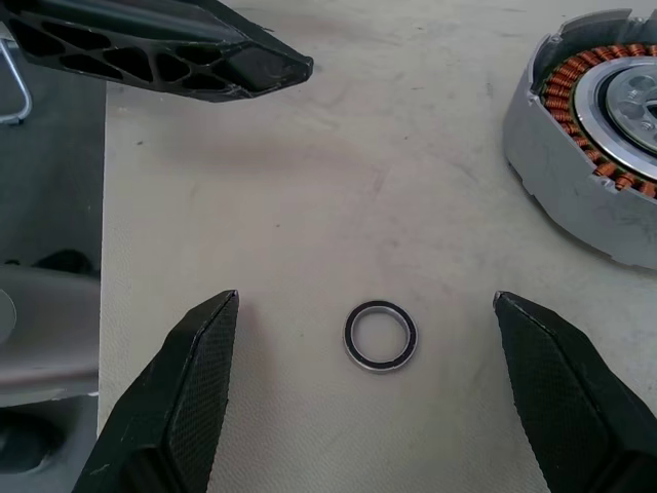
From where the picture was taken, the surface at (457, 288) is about 11.5 cm away.
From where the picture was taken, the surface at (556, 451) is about 7.3 cm away.
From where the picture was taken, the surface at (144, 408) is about 6.4 cm away.
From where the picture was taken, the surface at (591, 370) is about 7.1 cm away.
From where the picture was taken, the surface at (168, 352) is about 7.4 cm away.
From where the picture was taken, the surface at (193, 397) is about 7.0 cm away.
